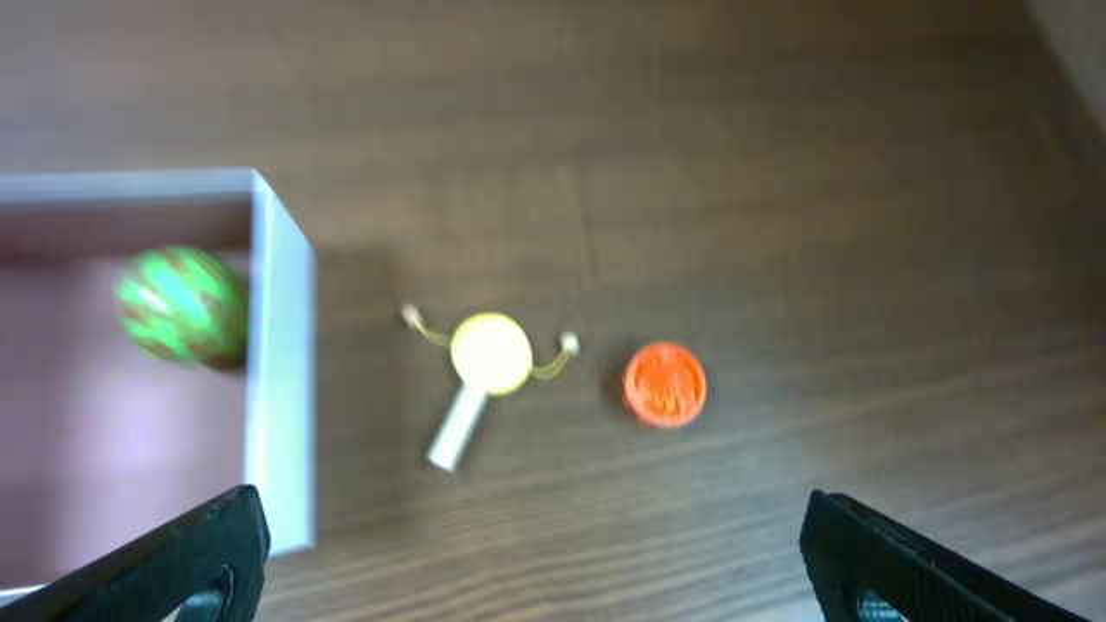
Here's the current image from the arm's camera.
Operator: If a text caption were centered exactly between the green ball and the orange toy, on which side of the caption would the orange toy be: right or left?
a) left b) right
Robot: b
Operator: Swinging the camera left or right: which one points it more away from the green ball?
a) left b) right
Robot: b
